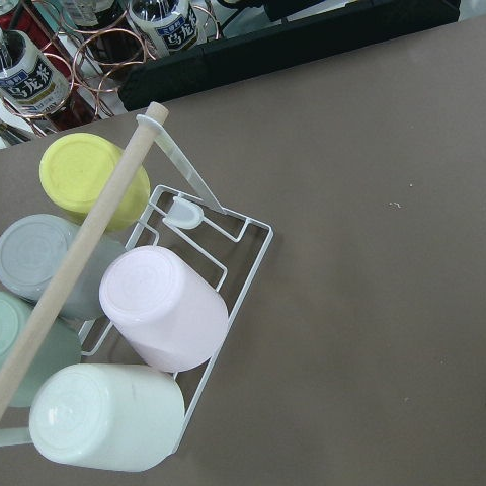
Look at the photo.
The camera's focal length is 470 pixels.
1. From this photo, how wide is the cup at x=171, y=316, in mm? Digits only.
62
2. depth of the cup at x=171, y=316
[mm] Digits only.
300
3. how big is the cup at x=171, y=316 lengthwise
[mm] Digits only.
97
